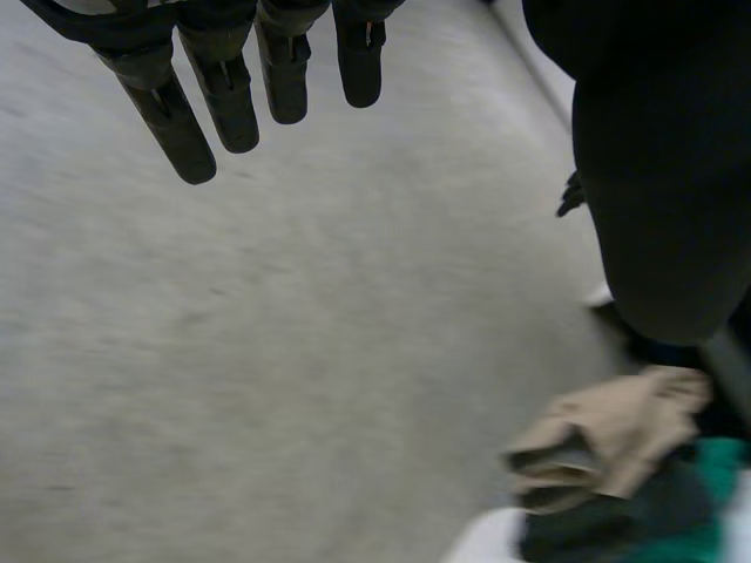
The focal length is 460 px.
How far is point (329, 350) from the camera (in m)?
0.851
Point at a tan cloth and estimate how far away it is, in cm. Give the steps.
Pixel: (603, 436)
Edges: (514, 472), (691, 416)
Apparent size = √((691 - 514)² + (472 - 416)²) = 186 px
Real size ≈ 22.1 cm
Depth = focal length · real size / apparent size = 460 · 22.1 / 186 = 54.7 cm
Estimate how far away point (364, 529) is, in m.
0.735
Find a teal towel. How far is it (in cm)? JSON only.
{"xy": [721, 460], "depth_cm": 54.3}
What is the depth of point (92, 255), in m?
0.660
